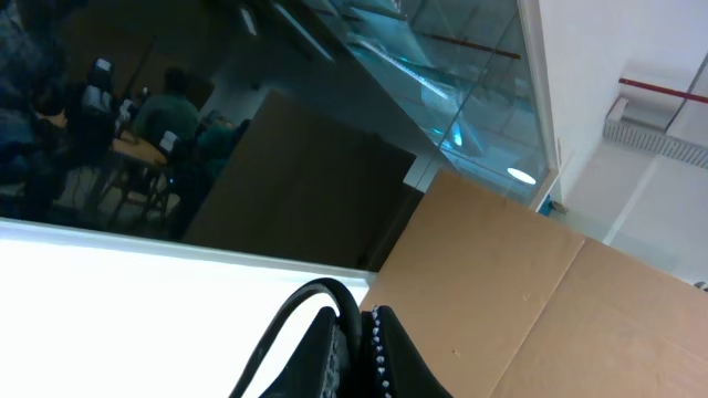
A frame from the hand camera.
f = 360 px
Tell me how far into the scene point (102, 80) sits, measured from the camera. I'd say 0.419 metres.
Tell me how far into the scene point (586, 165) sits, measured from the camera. I'd say 3.077 metres.
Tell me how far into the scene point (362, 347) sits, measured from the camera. I'd say 0.083 metres.
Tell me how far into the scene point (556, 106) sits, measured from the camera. I'd say 1.562 metres.
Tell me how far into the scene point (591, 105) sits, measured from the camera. I'd say 2.028 metres.
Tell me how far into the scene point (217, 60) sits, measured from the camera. I'd say 0.513 metres.
